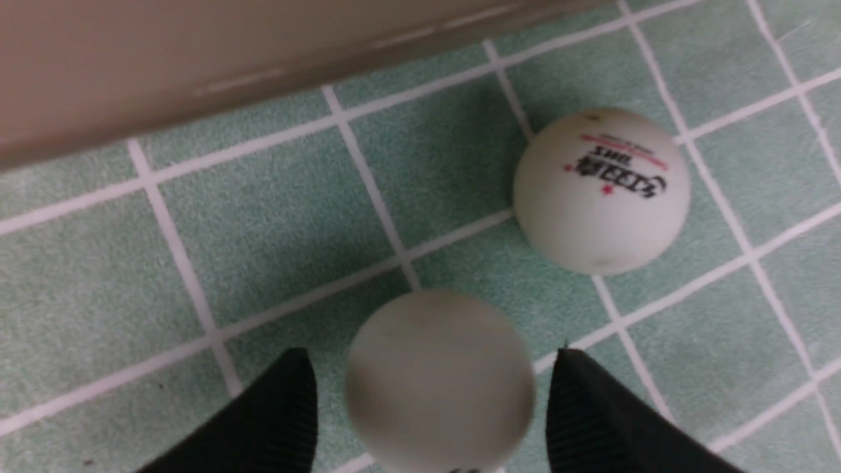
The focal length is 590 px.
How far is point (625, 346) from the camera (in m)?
0.162
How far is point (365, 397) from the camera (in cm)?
10.9
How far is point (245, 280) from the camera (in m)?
0.140
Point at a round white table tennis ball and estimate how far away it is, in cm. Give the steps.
Location: (439, 382)
Opposite edges: (345, 381), (534, 381)
Size in pixels = 534 - 345 = 189 px
Actual size: about 3.6 cm
Distance from the camera = focal length * actual size / size in pixels = 590 * 3.6 / 189 = 11.2 cm
